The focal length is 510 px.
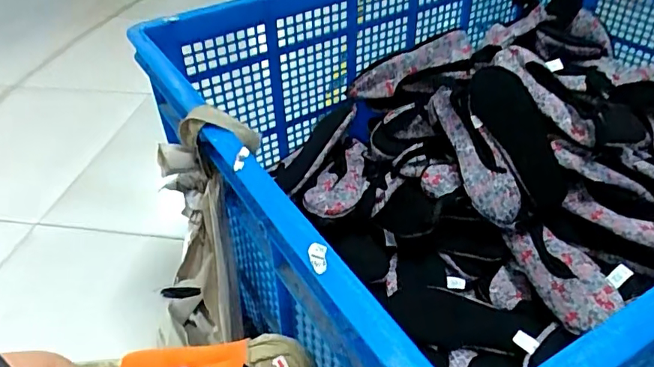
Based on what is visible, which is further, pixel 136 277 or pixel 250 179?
pixel 136 277

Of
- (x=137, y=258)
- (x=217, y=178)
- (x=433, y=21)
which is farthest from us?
(x=137, y=258)

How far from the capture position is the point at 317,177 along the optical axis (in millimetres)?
834

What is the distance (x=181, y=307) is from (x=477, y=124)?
0.606 metres

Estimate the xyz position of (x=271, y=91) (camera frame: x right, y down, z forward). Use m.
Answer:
(-0.092, -0.151, 0.840)

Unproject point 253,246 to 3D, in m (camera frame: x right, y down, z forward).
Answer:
(-0.081, 0.069, 0.566)

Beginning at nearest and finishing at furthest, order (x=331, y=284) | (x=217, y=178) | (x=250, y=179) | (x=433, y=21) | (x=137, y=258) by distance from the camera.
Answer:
(x=331, y=284)
(x=250, y=179)
(x=217, y=178)
(x=433, y=21)
(x=137, y=258)

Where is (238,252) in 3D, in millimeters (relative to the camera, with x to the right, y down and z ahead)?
(-107, 83, 613)

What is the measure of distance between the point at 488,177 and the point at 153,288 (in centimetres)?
76.6

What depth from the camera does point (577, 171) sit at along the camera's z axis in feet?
2.791

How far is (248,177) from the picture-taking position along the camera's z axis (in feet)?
1.385

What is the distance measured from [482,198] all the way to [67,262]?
92.8cm

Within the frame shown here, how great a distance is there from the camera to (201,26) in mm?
689

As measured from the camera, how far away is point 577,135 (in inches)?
33.23

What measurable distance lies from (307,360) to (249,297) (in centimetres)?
24.9

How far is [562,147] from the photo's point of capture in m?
0.861

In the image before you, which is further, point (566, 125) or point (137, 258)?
point (137, 258)

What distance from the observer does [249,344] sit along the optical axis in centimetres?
42.7

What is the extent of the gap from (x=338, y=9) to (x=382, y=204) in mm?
335

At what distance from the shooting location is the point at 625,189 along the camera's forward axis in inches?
33.32

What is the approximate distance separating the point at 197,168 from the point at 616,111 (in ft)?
3.101

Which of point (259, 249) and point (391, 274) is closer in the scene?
point (259, 249)

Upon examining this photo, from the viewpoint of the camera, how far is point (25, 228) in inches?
45.65
